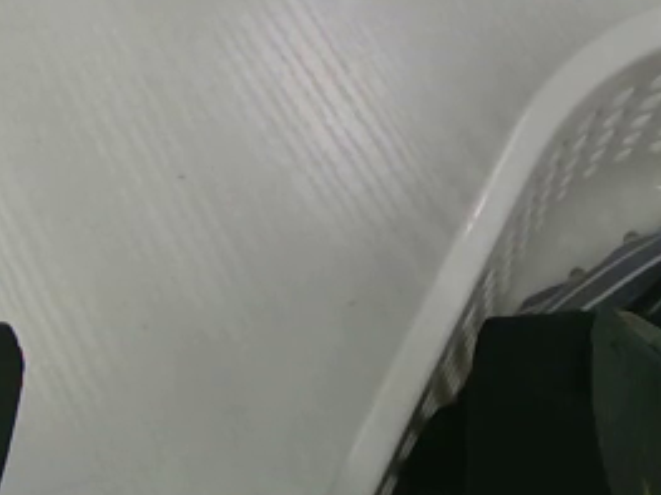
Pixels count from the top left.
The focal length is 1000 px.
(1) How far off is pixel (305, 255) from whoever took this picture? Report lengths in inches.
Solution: Approximately 12.4 inches.
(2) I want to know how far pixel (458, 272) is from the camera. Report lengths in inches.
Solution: 9.0 inches or so.
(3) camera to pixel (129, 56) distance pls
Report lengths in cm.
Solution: About 32.7 centimeters from the camera.
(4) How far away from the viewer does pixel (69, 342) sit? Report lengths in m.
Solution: 0.314 meters, roughly.
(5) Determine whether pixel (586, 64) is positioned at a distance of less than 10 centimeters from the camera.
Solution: No.
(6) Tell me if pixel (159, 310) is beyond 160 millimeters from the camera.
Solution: Yes.
